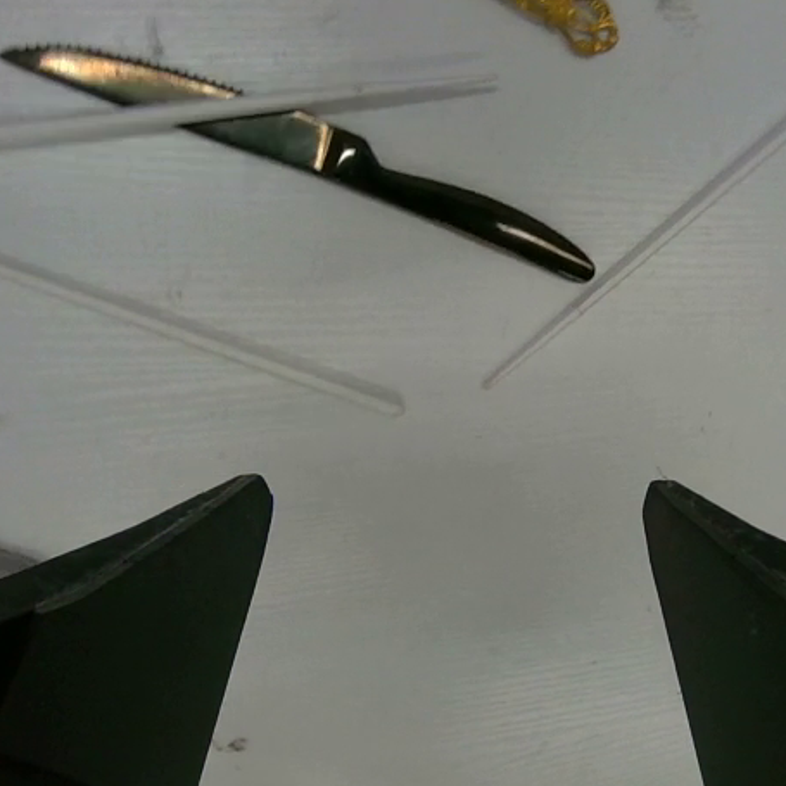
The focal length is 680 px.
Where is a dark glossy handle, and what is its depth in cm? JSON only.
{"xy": [475, 215], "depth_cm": 26.2}
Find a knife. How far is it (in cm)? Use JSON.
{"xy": [299, 140], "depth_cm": 24.2}
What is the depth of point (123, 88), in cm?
22.6
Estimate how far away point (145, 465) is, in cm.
25.6
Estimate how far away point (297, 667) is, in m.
0.29
